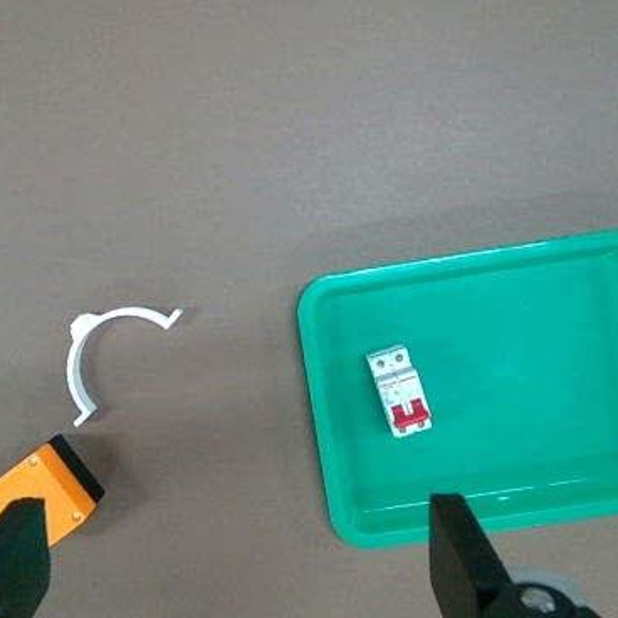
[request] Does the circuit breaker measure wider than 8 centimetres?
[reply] no
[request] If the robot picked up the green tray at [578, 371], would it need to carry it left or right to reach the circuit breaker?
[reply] left
